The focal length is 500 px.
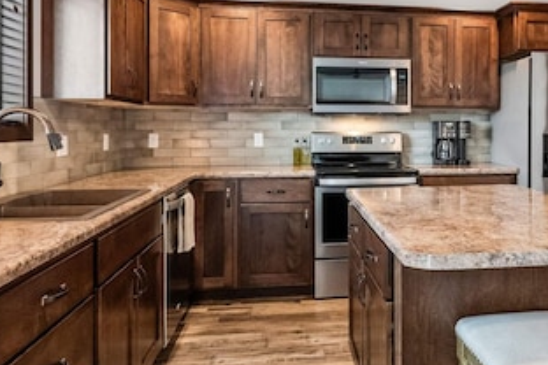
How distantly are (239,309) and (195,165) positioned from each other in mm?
1245

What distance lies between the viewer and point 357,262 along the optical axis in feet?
7.67

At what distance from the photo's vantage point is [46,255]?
4.97ft

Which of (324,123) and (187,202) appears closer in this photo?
(187,202)

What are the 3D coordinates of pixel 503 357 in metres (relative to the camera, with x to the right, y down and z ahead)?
(0.59, 0.44, 1.26)

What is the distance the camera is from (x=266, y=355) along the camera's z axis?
2.97m

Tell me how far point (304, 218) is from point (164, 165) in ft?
4.23

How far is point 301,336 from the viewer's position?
10.5 ft

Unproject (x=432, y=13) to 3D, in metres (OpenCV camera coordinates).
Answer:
(1.33, -1.41, 3.86)

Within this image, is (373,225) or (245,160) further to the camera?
(245,160)

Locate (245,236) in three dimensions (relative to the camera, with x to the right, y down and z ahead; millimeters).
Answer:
(-178, 366, 3800)

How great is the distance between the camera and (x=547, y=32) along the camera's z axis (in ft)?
11.6

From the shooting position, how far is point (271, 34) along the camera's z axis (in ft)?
12.9

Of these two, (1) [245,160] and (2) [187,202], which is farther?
(1) [245,160]

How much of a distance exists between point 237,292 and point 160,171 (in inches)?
41.8

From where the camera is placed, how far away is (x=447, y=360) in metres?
1.55

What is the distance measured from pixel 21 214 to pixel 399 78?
9.00ft

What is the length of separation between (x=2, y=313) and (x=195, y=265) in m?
2.46

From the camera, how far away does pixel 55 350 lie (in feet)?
5.43

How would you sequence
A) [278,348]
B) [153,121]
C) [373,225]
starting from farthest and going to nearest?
[153,121]
[278,348]
[373,225]

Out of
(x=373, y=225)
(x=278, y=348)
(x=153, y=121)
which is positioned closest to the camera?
(x=373, y=225)

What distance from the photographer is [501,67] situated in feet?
12.9

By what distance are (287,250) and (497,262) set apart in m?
2.57
